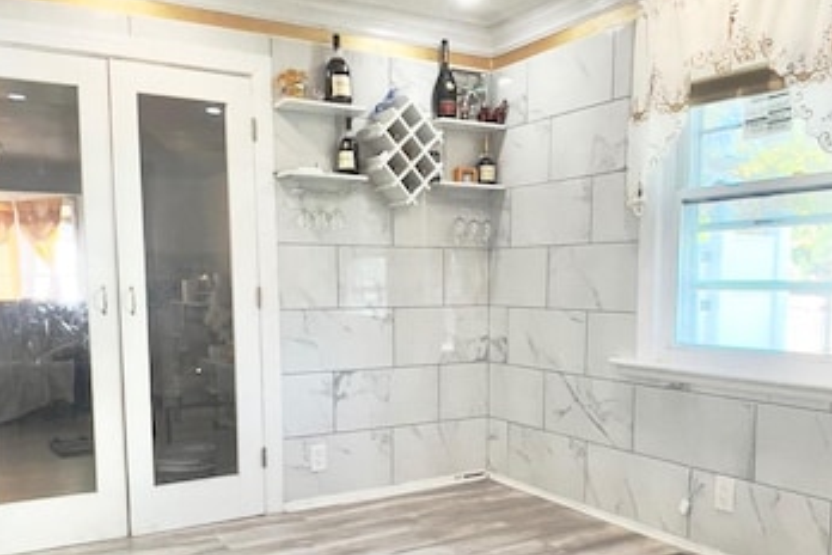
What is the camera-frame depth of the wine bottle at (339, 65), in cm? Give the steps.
Opposite edges: (338, 34), (338, 103)
Real size across the view ≈ 33.2 cm
Size in the image = 103 - 34 = 69 px
Focal length ≈ 780 px
Distance = focal length × real size / size in the image = 780 × 33.2 / 69 = 375.3 cm
